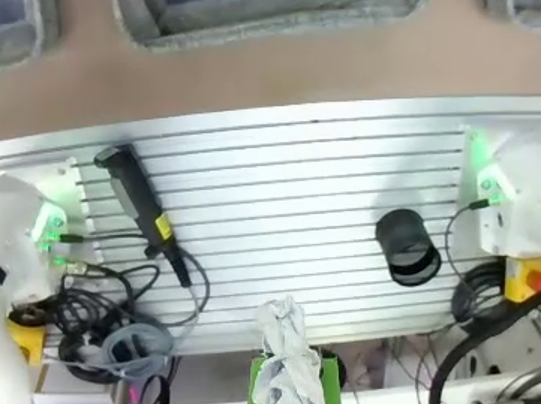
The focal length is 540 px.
What's the range from the camera to the point at (430, 274) in millimeters? No need to be exact.
801 mm
How big is the depth gap between the point at (227, 294) and the point at (462, 75) in millimeters? No need to be exact.
326 mm
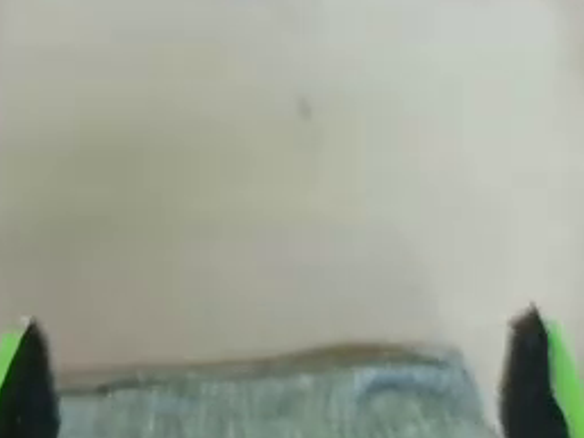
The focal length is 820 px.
What's the range from the camera to the point at (192, 219) in millimeters? No need to be exact.
305 mm
